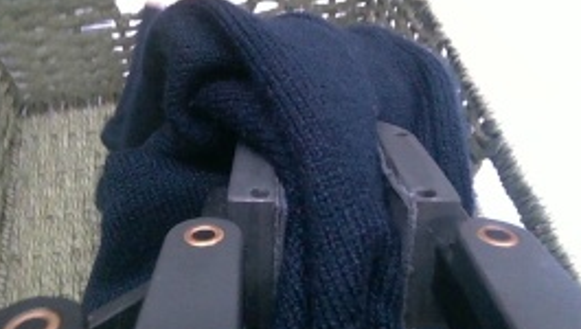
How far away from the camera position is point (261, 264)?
3.20 inches

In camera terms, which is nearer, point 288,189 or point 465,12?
point 288,189

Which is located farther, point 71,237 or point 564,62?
point 564,62

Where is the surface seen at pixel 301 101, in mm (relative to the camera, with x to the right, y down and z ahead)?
(2, -12, 89)

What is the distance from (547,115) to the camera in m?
0.369

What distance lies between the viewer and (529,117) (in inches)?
14.40

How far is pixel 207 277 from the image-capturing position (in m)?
0.063

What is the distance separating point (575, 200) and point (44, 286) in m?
0.343

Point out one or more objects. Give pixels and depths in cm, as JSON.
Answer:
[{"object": "dark knit garment", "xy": [292, 123], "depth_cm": 8.7}]

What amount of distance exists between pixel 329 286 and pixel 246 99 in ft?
0.127

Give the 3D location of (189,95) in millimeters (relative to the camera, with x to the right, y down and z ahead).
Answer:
(-22, -15, 101)

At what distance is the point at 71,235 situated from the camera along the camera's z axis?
0.288 m

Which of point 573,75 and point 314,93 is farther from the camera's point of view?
point 573,75

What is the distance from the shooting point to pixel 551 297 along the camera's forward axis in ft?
0.197

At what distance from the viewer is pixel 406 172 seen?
3.43 inches

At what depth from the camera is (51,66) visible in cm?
30.6
